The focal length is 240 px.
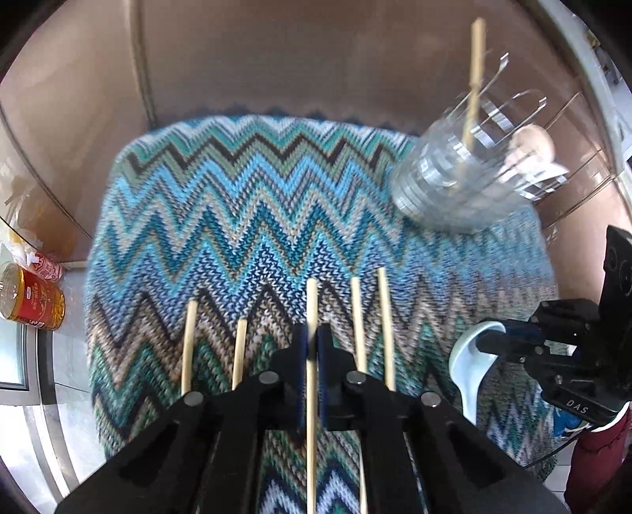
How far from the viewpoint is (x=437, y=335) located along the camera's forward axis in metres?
0.178

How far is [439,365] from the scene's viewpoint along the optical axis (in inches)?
6.63

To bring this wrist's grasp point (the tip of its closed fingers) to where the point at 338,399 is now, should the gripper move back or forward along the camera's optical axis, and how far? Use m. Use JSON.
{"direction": "back", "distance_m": 0.058}

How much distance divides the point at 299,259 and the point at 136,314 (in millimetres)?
122

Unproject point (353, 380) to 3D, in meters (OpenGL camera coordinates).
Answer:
(0.014, -0.041, -0.078)

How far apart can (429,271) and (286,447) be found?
0.592ft

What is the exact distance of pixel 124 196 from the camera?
0.152 metres

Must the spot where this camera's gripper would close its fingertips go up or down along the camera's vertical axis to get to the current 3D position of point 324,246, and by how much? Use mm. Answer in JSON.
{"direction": "up", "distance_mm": 50}

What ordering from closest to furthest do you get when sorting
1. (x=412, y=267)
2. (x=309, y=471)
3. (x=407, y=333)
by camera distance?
1. (x=309, y=471)
2. (x=407, y=333)
3. (x=412, y=267)

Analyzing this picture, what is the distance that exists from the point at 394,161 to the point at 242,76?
0.187 meters

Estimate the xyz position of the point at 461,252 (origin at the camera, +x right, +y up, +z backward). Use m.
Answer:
(0.154, 0.015, -0.216)

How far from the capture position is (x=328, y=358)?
0.305ft

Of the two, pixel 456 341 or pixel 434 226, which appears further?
pixel 434 226

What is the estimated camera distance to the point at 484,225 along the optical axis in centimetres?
21.0

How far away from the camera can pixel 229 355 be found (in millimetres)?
140

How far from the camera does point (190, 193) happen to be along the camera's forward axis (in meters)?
0.171

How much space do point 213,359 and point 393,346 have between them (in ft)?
0.415

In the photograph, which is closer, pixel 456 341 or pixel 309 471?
pixel 309 471

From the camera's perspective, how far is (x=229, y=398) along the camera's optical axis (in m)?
0.070

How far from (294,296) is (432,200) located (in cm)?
13.5

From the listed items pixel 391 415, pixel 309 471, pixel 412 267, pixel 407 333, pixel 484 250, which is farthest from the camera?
pixel 484 250

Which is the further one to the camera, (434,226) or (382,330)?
(434,226)

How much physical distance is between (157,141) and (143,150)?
0.018 meters

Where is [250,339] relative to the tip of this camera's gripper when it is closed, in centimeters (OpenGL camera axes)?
(-4.0, -1.2, -1.7)

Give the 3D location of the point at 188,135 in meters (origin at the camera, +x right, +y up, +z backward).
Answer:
(-0.124, 0.131, -0.194)

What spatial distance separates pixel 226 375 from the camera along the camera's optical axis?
0.442 feet

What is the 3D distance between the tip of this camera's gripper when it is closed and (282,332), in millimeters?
31
